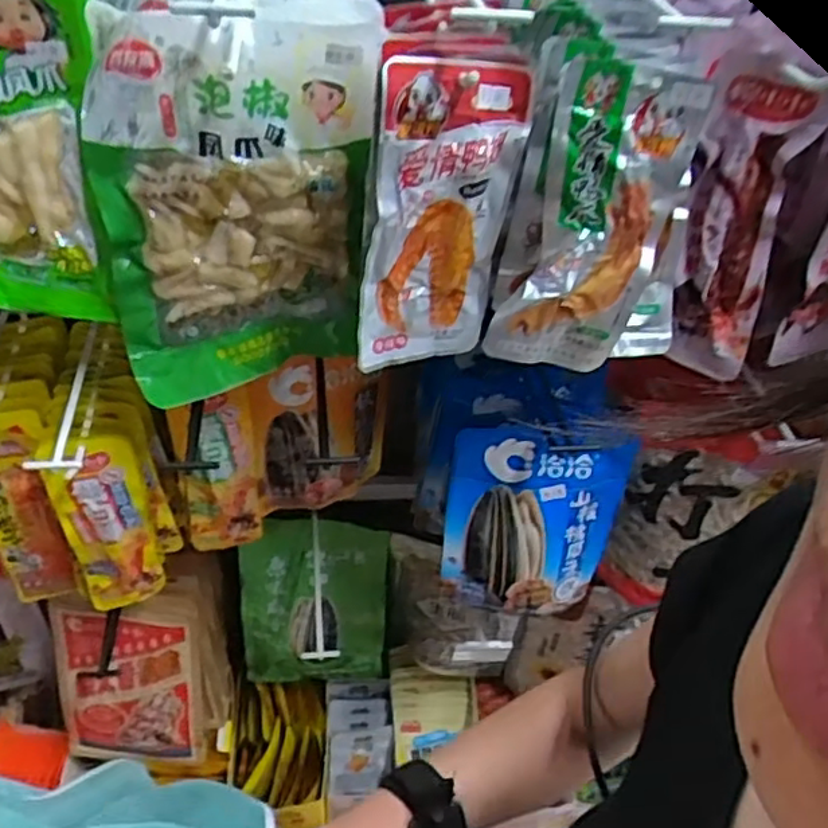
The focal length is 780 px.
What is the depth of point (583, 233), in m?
0.46
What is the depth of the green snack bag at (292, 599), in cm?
97.5
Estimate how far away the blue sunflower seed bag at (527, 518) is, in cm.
69.5
